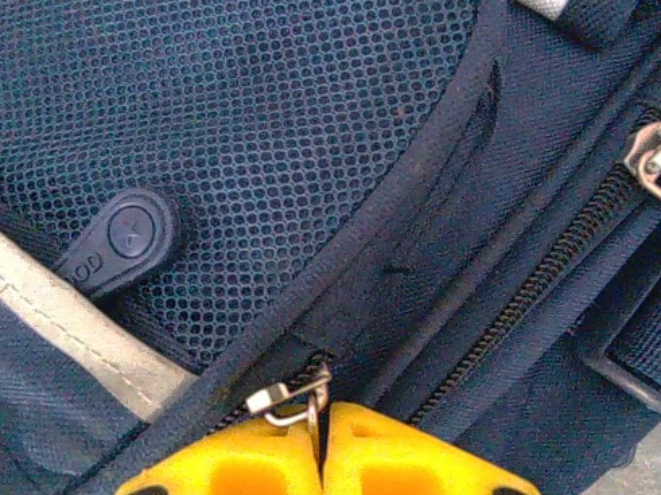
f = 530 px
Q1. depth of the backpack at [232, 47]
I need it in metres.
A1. 0.091 metres

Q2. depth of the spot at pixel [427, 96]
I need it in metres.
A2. 0.084 metres

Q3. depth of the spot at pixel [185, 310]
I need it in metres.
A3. 0.086 metres

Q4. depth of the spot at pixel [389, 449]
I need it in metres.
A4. 0.074 metres

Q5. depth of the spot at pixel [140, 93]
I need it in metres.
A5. 0.094 metres

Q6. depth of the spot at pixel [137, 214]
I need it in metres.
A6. 0.085 metres

